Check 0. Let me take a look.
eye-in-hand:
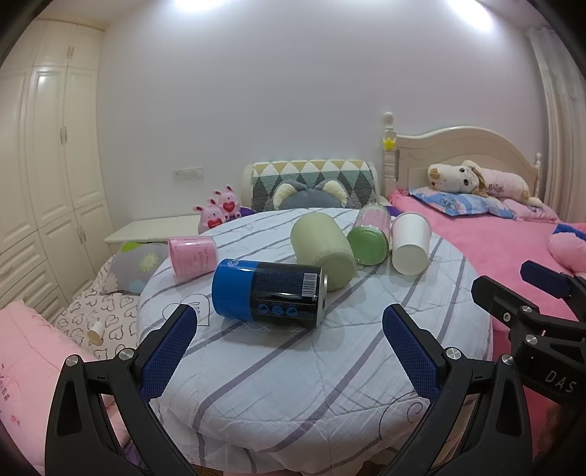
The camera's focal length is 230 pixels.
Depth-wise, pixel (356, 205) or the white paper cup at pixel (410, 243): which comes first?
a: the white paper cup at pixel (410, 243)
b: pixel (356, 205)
a
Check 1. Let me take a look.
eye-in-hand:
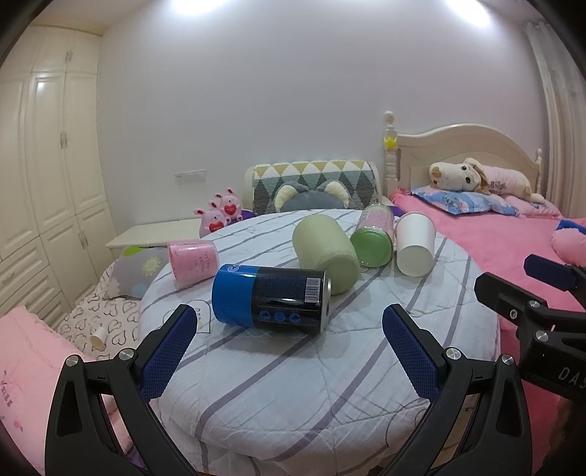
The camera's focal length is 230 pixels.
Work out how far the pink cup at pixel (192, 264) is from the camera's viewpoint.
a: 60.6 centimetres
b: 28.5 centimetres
b
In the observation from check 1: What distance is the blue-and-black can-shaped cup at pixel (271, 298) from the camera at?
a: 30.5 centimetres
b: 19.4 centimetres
b
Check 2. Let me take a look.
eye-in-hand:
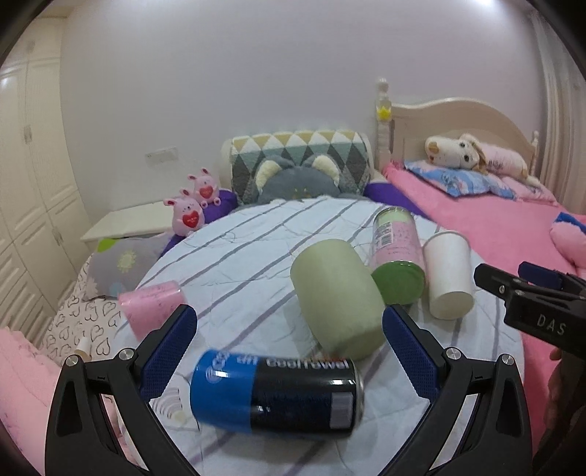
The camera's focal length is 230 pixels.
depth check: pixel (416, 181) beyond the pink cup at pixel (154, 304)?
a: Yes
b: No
a
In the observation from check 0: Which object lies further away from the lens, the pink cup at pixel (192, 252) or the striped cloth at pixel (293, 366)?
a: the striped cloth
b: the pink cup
b
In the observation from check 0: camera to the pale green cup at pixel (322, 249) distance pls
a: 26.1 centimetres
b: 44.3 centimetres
a
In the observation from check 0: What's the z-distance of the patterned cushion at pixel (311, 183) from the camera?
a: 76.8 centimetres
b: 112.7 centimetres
b
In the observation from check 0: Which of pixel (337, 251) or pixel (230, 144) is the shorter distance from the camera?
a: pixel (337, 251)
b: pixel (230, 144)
a
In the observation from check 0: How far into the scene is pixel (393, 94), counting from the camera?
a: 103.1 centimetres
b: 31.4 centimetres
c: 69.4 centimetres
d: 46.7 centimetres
a
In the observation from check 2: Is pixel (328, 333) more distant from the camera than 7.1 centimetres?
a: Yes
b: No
a
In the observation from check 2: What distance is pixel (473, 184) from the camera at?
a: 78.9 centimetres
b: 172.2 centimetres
a
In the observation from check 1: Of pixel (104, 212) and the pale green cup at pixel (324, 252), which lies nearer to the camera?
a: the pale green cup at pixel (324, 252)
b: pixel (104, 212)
a
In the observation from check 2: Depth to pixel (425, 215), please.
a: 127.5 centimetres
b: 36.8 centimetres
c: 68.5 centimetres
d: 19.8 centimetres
c
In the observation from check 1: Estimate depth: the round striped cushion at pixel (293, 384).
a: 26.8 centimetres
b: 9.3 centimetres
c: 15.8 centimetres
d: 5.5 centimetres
c
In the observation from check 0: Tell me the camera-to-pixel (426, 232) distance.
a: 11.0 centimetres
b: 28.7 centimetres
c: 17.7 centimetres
b
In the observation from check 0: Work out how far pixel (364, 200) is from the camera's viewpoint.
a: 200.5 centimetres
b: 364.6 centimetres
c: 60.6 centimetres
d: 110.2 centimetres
d
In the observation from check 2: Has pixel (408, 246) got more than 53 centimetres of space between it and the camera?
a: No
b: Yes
a
